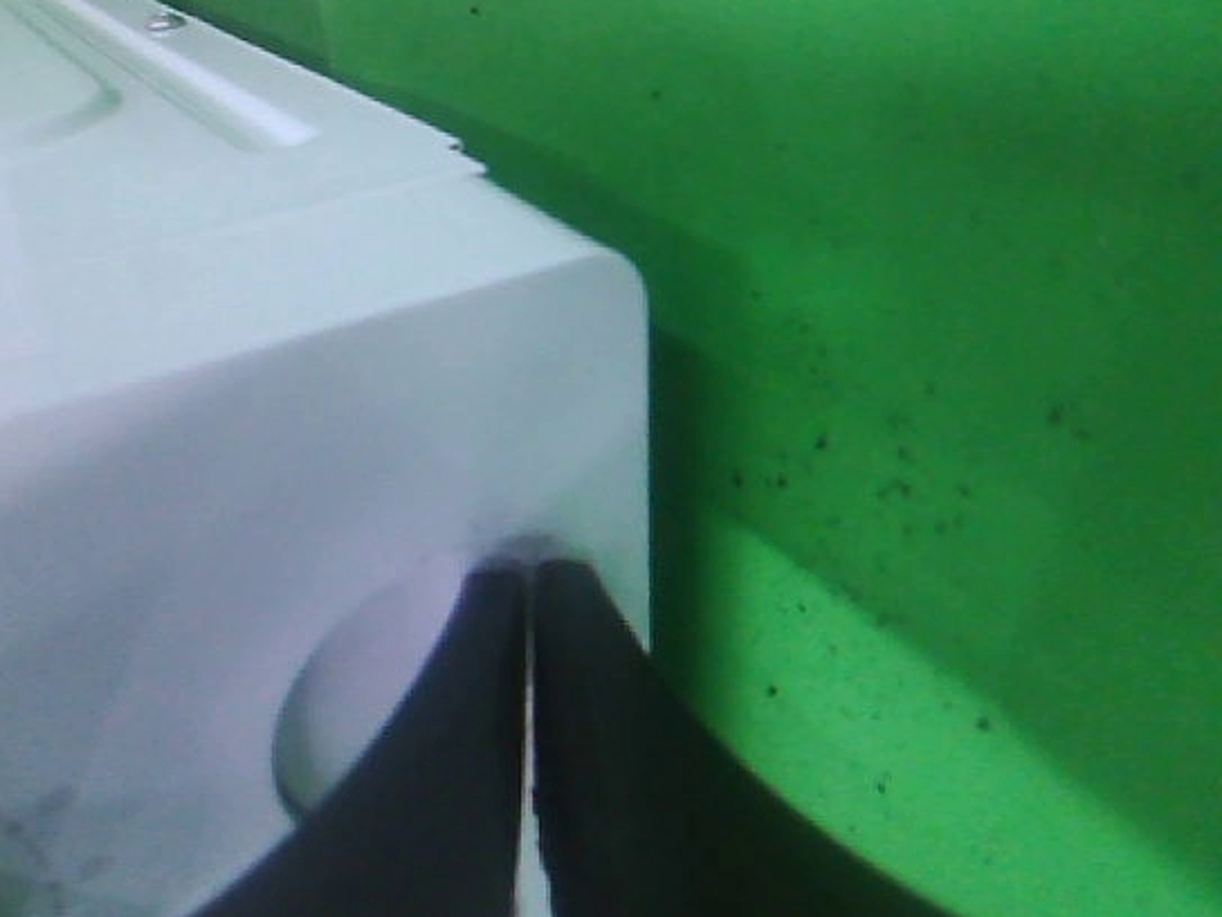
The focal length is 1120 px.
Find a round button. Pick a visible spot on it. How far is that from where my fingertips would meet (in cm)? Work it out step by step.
Where the fingertips would meet: pixel (551, 734), depth: about 11.6 cm
Round button: pixel (358, 704), depth: about 11.0 cm
Forward = object depth - fingertip depth = 11.0 - 11.6 = -0.6 cm
Right of the fingertips: about -1.9 cm
Down from the fingertips: about -0.5 cm
Distance = sqrt(forward^2 + right^2 + down^2) = sqrt((-0.6)^2 + (-1.9)^2 + (-0.5)^2) = 2.1 cm
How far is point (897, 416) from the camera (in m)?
0.109
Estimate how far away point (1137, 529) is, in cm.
9.0
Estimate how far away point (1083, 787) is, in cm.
10.0
